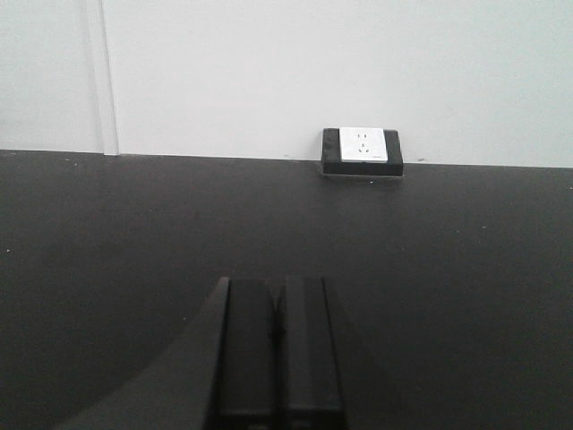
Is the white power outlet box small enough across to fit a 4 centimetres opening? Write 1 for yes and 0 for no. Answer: 0
